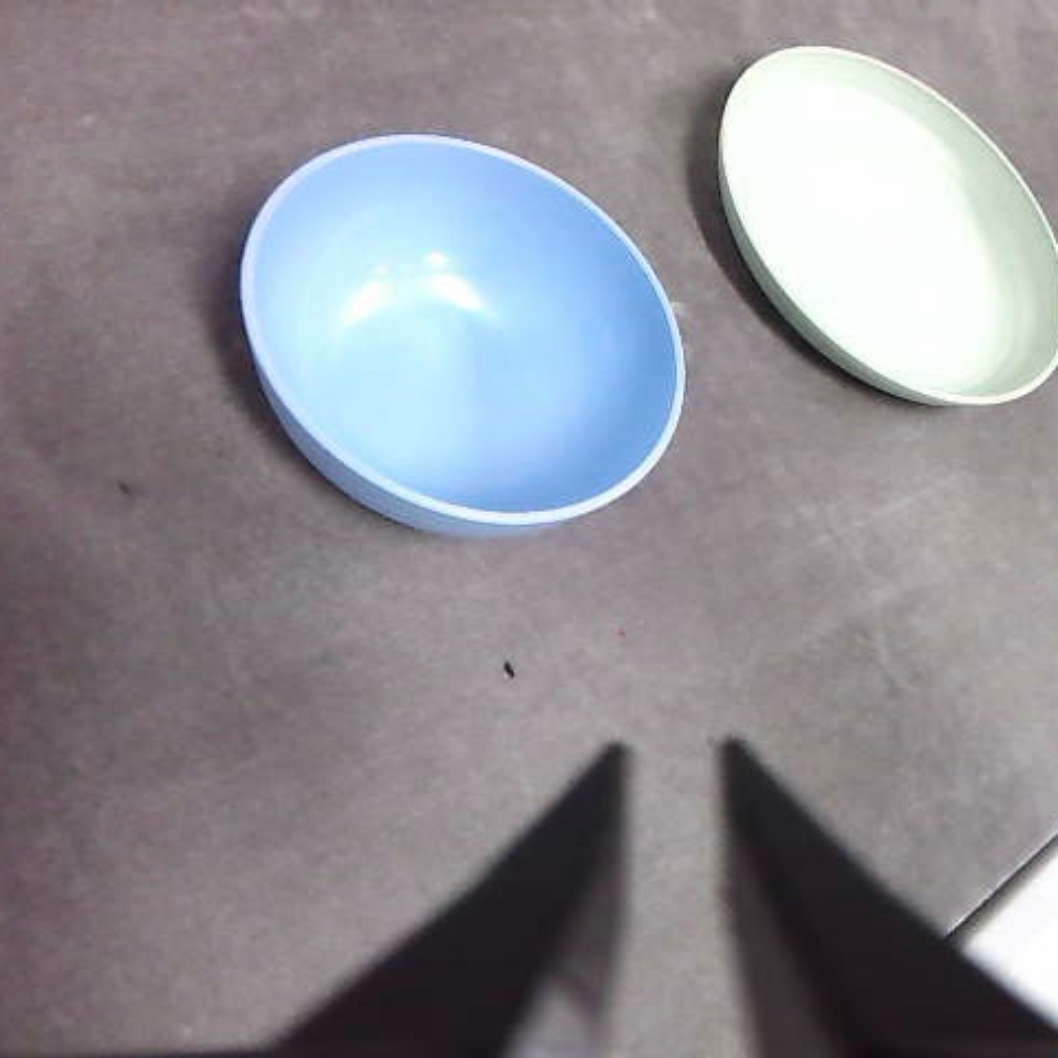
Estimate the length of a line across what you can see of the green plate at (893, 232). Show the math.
Real span ≈ 20.0 cm
Edges: (738, 78), (1041, 381)
Span in the image = sqrt((1041 - 738)^2 + (381 - 78)^2) = 429 px
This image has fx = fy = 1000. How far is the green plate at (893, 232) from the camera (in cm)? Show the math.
Depth = focal length * real span / span in the image = 1000 * 20.0 / 429 = 46.6 cm
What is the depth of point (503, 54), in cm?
43.4
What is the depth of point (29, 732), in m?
0.260
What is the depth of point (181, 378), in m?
0.315
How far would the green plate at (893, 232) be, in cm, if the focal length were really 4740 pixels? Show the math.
Depth = focal length * real span / span in the image = 4740 * 20.0 / 429 = 221.0 cm
